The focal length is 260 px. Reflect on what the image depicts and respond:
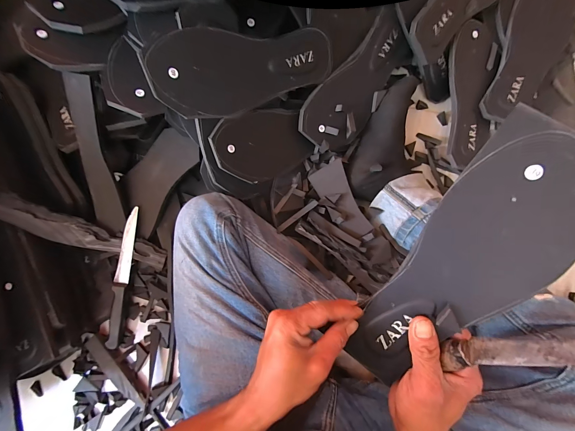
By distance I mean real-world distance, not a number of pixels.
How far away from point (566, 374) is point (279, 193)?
0.404 metres

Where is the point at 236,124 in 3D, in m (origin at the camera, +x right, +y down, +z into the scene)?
(-0.072, -0.129, 0.368)

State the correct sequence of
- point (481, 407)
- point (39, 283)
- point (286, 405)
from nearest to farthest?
1. point (286, 405)
2. point (481, 407)
3. point (39, 283)

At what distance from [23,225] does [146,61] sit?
0.338 meters

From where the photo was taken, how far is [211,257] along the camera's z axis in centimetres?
35.1

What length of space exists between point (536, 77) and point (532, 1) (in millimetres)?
135

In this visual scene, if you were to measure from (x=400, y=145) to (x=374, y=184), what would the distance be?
0.083 metres

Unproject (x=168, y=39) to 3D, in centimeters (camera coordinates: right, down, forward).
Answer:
(-13.6, -20.1, 29.5)

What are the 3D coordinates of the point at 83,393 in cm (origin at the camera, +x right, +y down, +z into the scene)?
(-37.2, 32.5, 47.4)

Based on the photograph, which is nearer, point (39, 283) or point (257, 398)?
point (257, 398)

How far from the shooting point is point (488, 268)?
0.216 m

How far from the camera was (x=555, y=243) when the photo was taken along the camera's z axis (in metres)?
0.195

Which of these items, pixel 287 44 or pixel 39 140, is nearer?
pixel 287 44

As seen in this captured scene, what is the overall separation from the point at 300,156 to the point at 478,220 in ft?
0.924

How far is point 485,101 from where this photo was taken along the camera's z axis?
0.448 m

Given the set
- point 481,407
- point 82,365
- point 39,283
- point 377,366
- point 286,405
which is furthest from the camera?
point 82,365

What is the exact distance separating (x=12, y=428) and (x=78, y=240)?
273 millimetres

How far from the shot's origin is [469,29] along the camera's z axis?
1.467 feet

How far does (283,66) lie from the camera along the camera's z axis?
36.9cm

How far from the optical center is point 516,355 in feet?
0.622

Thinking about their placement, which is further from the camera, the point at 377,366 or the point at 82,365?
the point at 82,365

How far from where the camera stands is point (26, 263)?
0.421 meters

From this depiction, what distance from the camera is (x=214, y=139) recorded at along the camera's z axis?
35.5cm
